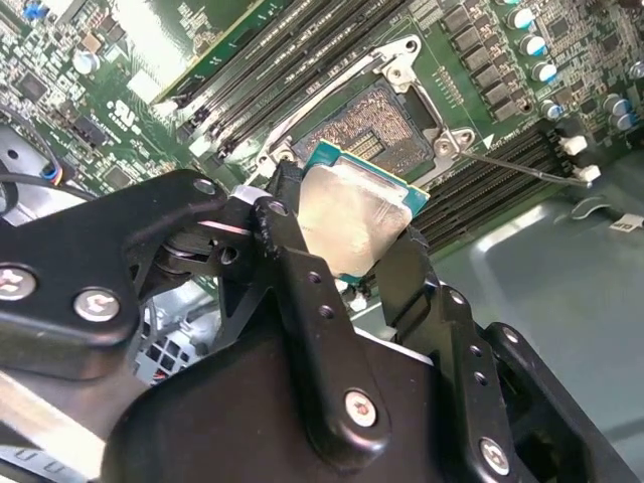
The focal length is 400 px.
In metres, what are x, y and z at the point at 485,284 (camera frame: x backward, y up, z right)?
(-0.222, -0.025, 0.092)

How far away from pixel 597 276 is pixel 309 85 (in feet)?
0.54

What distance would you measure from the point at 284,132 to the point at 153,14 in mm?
80

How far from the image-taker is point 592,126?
0.21m

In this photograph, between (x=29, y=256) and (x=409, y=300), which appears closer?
(x=29, y=256)

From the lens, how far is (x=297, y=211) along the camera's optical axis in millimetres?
123

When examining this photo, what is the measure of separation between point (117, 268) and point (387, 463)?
55 mm

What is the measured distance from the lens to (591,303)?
0.581ft

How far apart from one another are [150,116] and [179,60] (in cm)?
3.4

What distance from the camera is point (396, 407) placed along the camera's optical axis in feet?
0.24

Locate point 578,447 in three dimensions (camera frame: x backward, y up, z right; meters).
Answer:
(-0.084, -0.044, 0.055)

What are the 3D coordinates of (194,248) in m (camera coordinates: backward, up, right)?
(-0.101, -0.002, -0.032)

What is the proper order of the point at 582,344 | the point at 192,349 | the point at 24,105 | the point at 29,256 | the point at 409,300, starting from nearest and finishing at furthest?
the point at 29,256 < the point at 409,300 < the point at 582,344 < the point at 24,105 < the point at 192,349

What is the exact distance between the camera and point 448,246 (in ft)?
0.81

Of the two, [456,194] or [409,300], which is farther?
[456,194]

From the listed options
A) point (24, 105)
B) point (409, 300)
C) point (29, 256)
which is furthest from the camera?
point (24, 105)

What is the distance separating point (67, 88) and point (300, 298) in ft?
0.64

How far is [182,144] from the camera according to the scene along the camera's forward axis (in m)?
0.22

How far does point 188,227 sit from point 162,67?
0.448 feet

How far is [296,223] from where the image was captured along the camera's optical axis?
0.359ft

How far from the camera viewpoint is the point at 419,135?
8.17 inches

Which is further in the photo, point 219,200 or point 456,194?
point 456,194

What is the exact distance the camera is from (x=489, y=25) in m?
0.18
